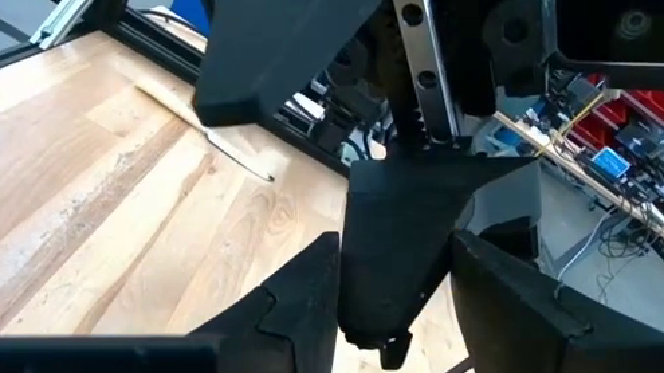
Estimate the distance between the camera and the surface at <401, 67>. 137 millimetres
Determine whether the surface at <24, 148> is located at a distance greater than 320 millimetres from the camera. Yep
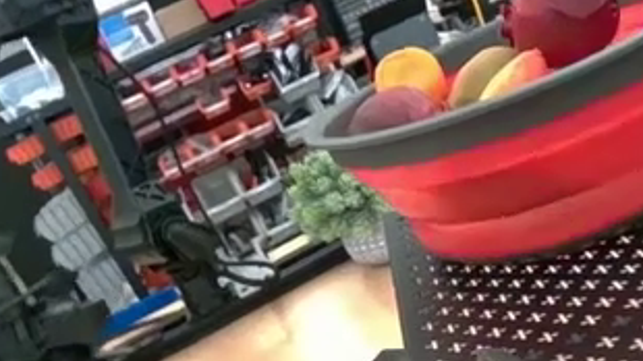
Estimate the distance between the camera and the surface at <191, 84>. 2381 millimetres
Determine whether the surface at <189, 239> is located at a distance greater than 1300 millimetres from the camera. Nope
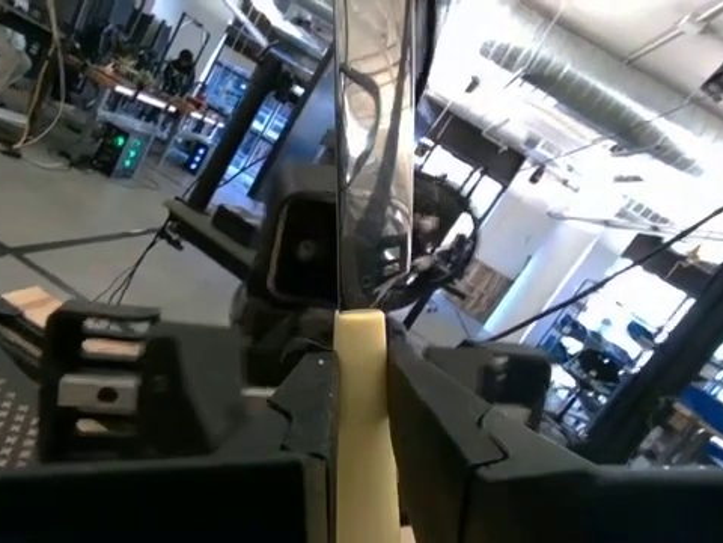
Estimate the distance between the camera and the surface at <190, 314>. 2946 millimetres
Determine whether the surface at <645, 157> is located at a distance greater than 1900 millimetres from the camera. Yep
